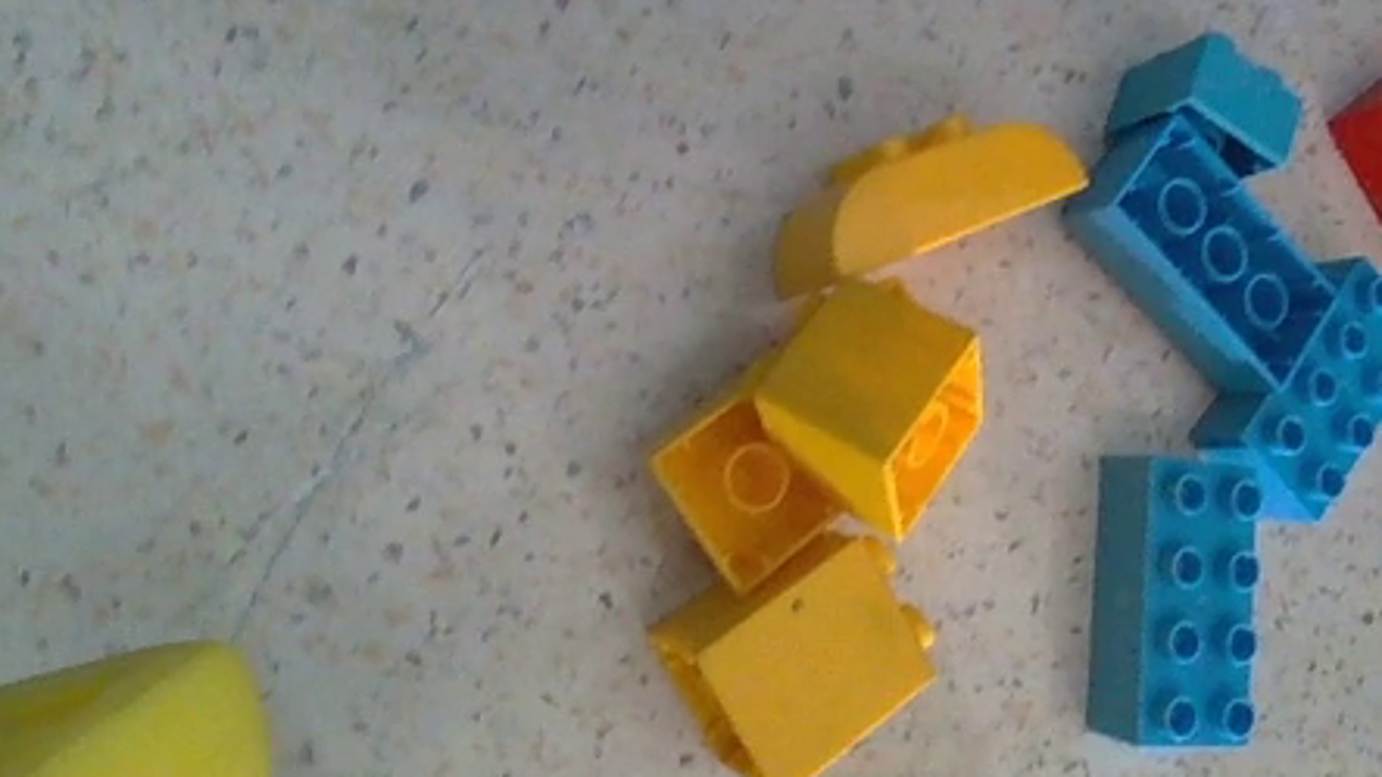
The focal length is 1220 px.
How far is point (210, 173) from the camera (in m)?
0.218
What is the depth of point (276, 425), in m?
0.217
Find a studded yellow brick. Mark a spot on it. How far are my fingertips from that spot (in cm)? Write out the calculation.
Where the fingertips would meet: at (861, 719), depth: about 9.3 cm
Studded yellow brick: at (868, 397), depth: about 21.4 cm
Forward = object depth - fingertip depth = 21.4 - 9.3 = 12.1 cm
Right of the fingertips: about 0.3 cm
Down from the fingertips: about -1.2 cm
Distance = sqrt(forward^2 + right^2 + down^2) = sqrt(12.1^2 + 0.3^2 + (-1.2)^2) = 12.2 cm
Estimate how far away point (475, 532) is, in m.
0.229
